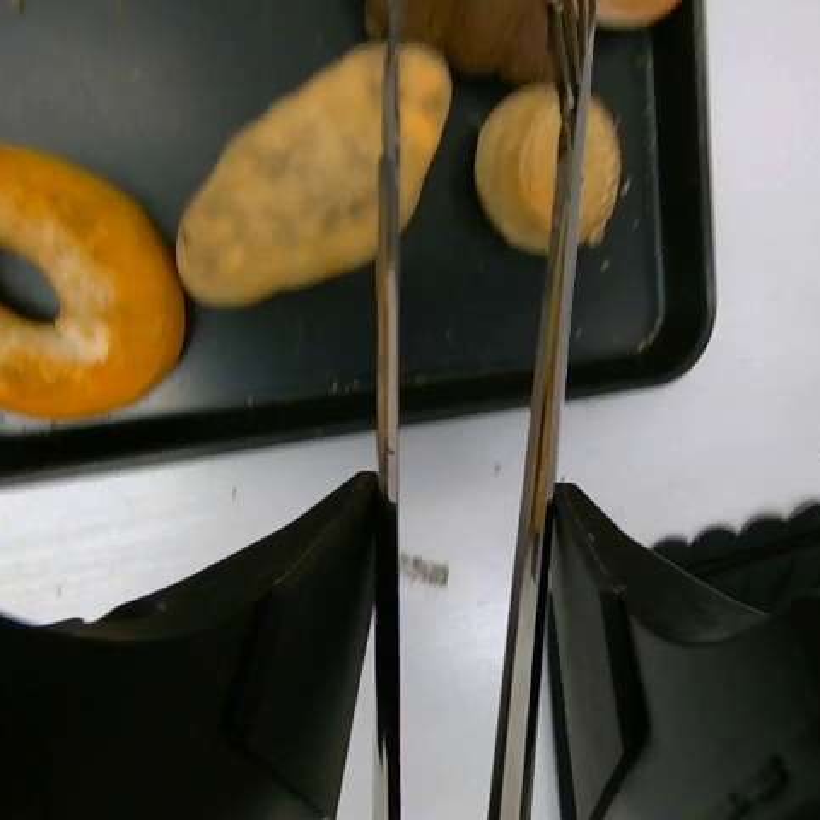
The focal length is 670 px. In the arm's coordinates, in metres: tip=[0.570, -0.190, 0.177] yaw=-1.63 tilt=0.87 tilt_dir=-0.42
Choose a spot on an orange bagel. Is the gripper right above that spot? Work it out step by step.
Orange bagel: at (86, 363)
Spot straight below the gripper: (348, 431)
Gap right in the picture ≈ -0.091 m
Gap up in the picture ≈ 0.028 m
Picture right, in the arm's axes = (cos(yaw), sin(yaw)) = (cos(-1.63), sin(-1.63)) = (-0.059, -0.998)
Picture up, in the arm's axes = (-sin(yaw), cos(yaw)) = (0.998, -0.059)
Move = gap right × picture right + gap up × picture up = -0.091 × (-0.059, -0.998) + 0.028 × (0.998, -0.059) = (0.033, 0.089) m
Goal = tip + move = (0.570, -0.190) + (0.033, 0.089) = (0.603, -0.101) m
Length of the move = √(0.033² + 0.089²) = 0.095 m
Lined up (within 0.02 m)? 0.095 ≥ 0.02, so no
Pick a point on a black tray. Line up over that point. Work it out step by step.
Black tray: at (135, 89)
Spot straight below the gripper: (348, 431)
Gap right in the picture ≈ -0.076 m
Gap up in the picture ≈ 0.128 m
Picture right, in the arm's axes = (cos(yaw), sin(yaw)) = (cos(-1.63), sin(-1.63)) = (-0.059, -0.998)
Picture up, in the arm's axes = (-sin(yaw), cos(yaw)) = (0.998, -0.059)
Move = gap right × picture right + gap up × picture up = -0.076 × (-0.059, -0.998) + 0.128 × (0.998, -0.059) = (0.132, 0.068) m
Goal = tip + move = (0.570, -0.190) + (0.132, 0.068) = (0.702, -0.122) m
Length of the move = √(0.132² + 0.068²) = 0.148 m
Lined up already (within 0.02 m)? 0.148 ≥ 0.02, so no
